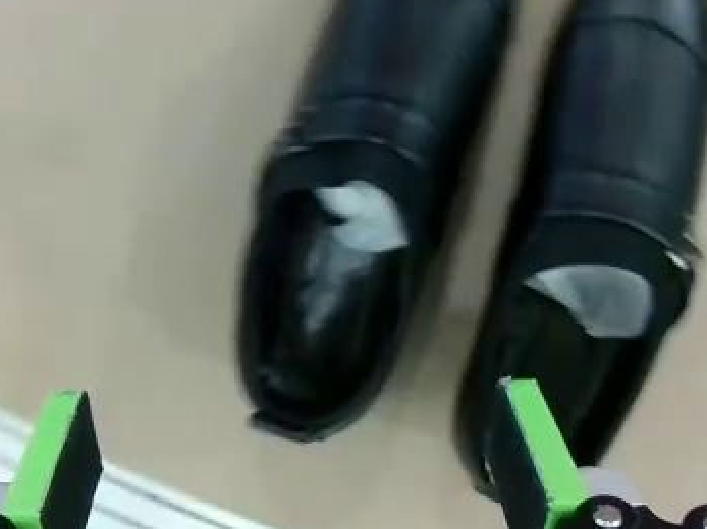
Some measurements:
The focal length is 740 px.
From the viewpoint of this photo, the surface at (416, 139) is 276 mm away.
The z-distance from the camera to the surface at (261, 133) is 363 mm.
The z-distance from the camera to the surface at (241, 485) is 388 mm.
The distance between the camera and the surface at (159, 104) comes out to 369 mm.
